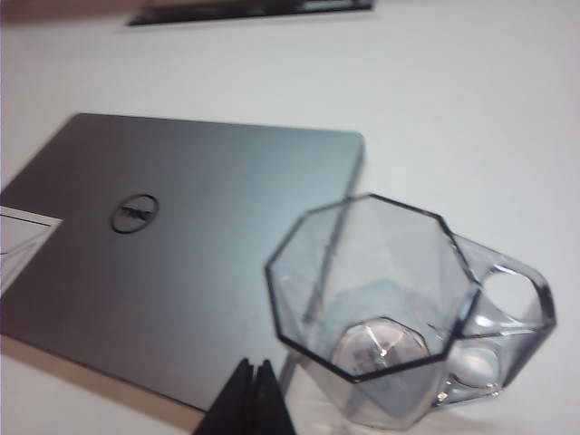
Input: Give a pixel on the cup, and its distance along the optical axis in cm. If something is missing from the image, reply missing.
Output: (381, 309), 25.7 cm
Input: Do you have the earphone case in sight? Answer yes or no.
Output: No.
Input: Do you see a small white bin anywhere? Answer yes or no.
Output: No.
